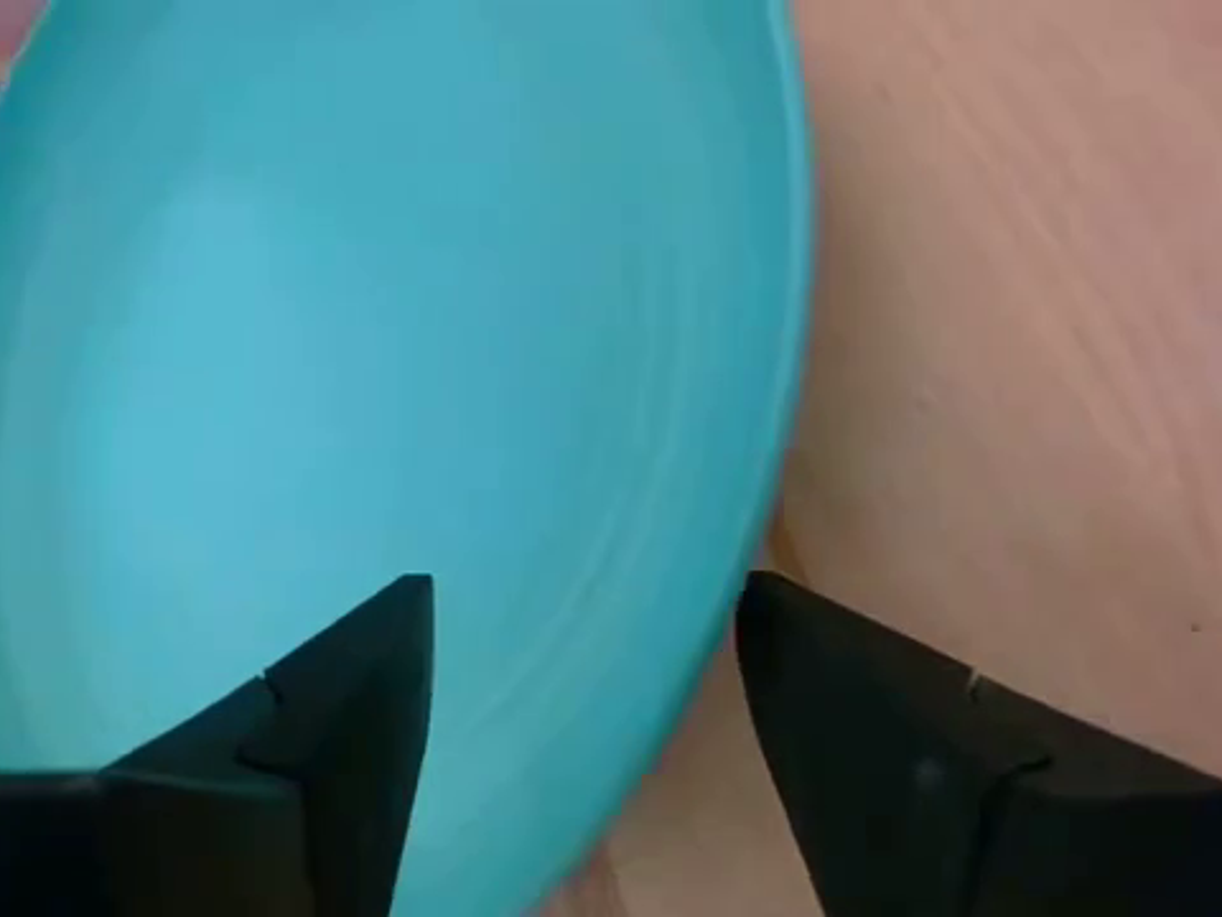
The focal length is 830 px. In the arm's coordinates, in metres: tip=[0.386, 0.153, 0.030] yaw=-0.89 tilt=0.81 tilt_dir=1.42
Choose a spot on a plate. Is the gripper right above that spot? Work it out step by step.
Plate: pixel (322, 355)
Going straight down, the gripper lands at: (632, 604)
Error right in the image ≈ -0.072 m
Error up in the image ≈ 0.054 m
Image right, in the arm's axes = (cos(yaw), sin(yaw)) = (cos(-0.89), sin(-0.89)) = (0.629, -0.777)
Image up, in the arm's axes = (-sin(yaw), cos(yaw)) = (0.777, 0.629)
Move = error right * image right + error up * image up = -0.072 * (0.629, -0.777) + 0.054 * (0.777, 0.629) = (-0.003, 0.090) m
Target = tip + move = (0.386, 0.153) + (-0.003, 0.090) = (0.383, 0.243) m
Distance to move = sqrt((-0.003)^2 + 0.090^2) = 0.090 m
Lined up (within 0.02 m)? 0.090 >= 0.02, so no
